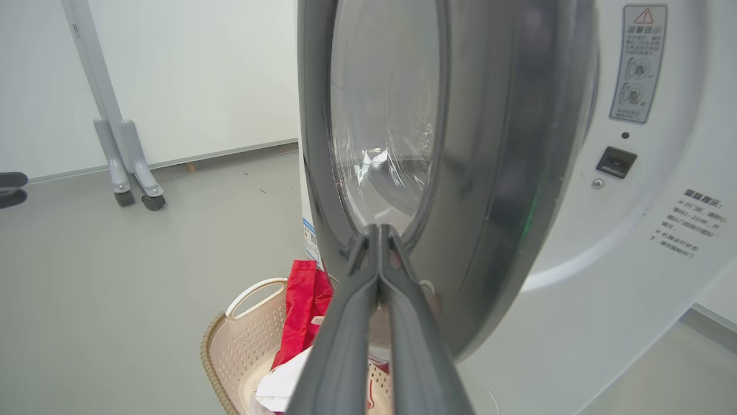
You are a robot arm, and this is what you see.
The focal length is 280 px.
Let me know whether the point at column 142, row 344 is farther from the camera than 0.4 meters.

Yes.

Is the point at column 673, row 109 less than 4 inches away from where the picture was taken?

No.

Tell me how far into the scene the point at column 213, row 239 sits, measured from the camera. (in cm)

90.4 centimeters.

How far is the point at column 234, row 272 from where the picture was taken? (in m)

0.779 meters.

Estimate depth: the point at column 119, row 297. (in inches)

26.7 inches.

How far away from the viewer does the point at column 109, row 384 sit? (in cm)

50.2 centimeters.

